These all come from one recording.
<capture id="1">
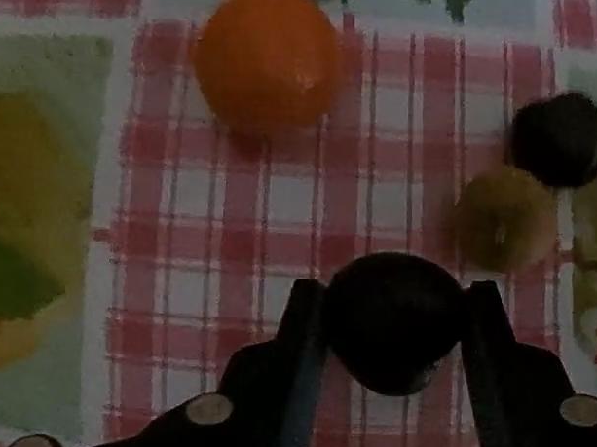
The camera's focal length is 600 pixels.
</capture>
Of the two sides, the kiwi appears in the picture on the right.
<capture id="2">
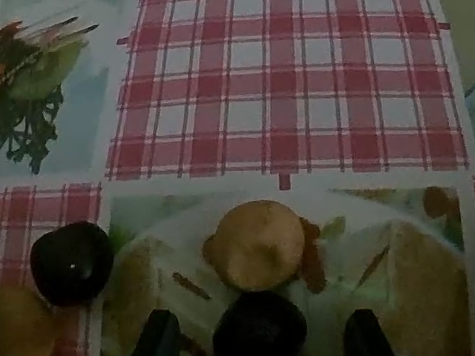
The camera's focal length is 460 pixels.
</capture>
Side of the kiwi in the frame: left.
